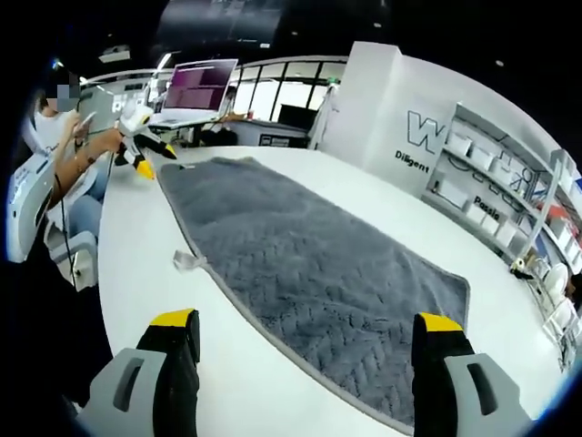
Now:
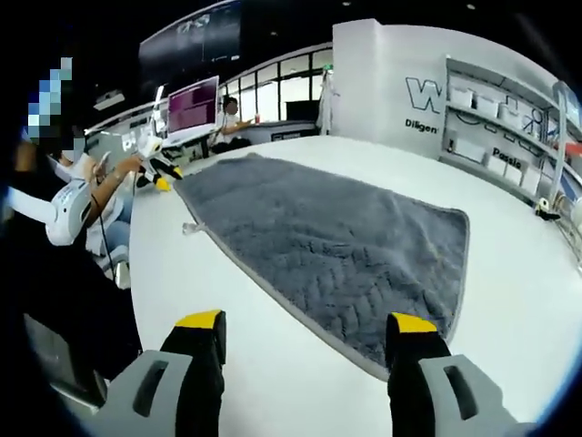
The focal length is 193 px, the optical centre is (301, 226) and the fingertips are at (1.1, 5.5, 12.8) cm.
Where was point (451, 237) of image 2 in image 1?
[454, 305]
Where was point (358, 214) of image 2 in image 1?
[382, 274]
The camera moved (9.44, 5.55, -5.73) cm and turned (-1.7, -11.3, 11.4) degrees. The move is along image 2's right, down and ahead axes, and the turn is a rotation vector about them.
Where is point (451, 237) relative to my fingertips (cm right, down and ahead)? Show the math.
Match in image 1: (454, 305)
Lens distortion: too large to triangulate
Depth ≈ 23.7 cm
Right of the camera ≈ 23.8 cm
Down from the camera ≈ 1.7 cm
From the fingertips = (right, down, depth) − fingertips = (23.8, 1.7, 23.7) − (1.1, 5.5, 12.8) = (22.7, -3.8, 10.9) cm
Between the fingers? no
